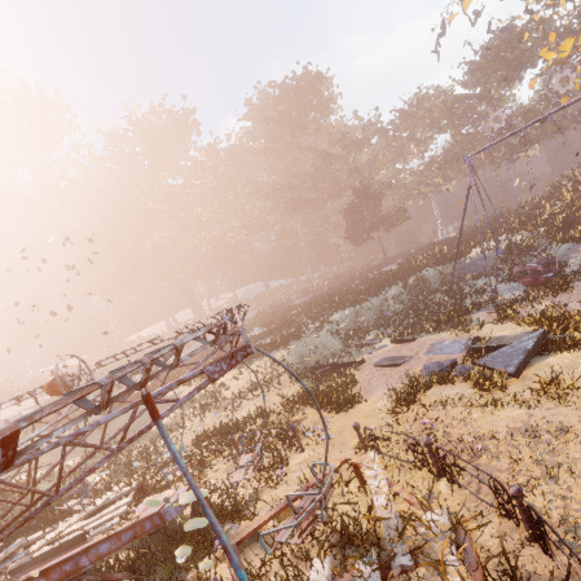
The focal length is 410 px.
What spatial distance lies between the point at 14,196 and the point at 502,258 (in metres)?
56.3

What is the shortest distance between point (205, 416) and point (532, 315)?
473 inches

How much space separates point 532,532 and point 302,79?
192 ft

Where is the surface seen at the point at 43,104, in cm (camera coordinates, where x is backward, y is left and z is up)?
(-6251, 3597, 2661)

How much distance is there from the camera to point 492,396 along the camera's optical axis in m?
8.92

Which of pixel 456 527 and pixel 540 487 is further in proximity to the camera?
pixel 540 487

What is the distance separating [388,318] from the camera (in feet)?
72.9

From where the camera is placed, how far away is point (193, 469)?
11.5 m

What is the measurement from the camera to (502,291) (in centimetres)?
1887

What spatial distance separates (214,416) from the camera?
15.5 meters

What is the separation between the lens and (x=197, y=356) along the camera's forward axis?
34861 mm

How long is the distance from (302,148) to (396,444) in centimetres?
5446

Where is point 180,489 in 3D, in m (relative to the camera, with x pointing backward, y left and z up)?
(-8.75, 2.46, -4.47)

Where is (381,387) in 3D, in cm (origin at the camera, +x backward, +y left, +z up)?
(-1299, -287, -314)

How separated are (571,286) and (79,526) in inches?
692

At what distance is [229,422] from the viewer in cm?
1414

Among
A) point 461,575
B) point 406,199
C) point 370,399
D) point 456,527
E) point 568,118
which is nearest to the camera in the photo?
point 461,575

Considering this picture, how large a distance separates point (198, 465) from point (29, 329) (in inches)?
2225

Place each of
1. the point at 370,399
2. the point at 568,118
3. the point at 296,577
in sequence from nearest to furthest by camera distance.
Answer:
the point at 296,577
the point at 370,399
the point at 568,118

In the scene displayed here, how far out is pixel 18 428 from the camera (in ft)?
4.81

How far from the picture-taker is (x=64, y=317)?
59725mm

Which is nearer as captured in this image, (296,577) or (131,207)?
(296,577)

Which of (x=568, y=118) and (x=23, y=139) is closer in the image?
(x=568, y=118)
